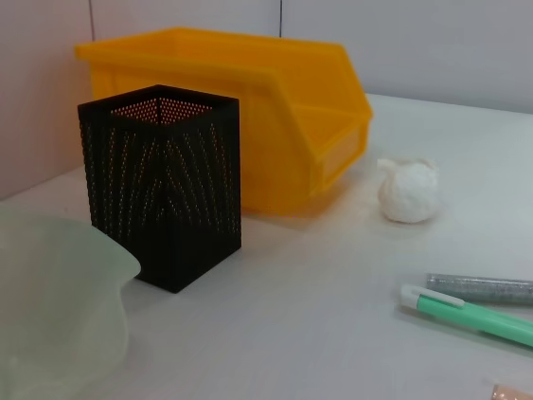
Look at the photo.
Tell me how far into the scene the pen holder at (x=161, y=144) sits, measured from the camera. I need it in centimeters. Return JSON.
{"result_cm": 32.3}
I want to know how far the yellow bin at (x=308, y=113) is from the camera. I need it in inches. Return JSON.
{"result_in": 21.3}
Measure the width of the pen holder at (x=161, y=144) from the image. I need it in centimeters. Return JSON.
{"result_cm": 9.6}
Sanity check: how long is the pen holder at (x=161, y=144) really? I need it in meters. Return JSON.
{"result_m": 0.141}
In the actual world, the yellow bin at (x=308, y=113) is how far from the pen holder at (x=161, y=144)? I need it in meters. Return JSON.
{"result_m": 0.238}
